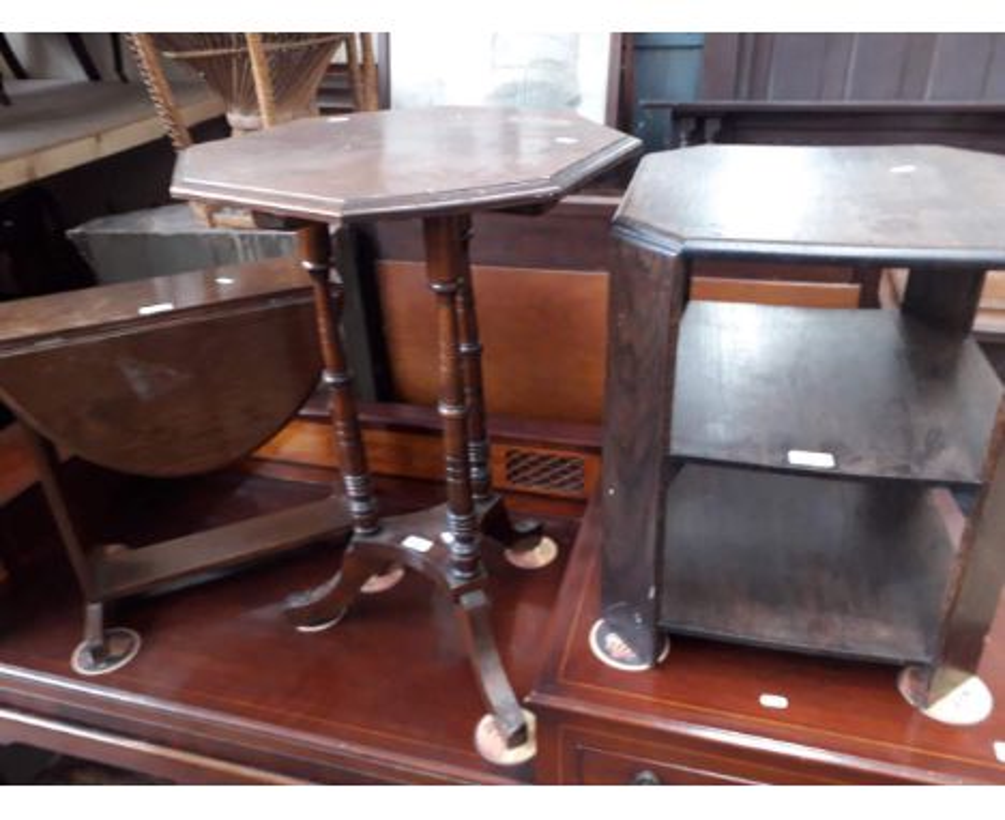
Query: From the camera, how far is the lower shelf of side table located at 808,563 (m)?
Result: Along the camera's viewing axis, the lower shelf of side table located at 808,563 is 1.34 metres out.
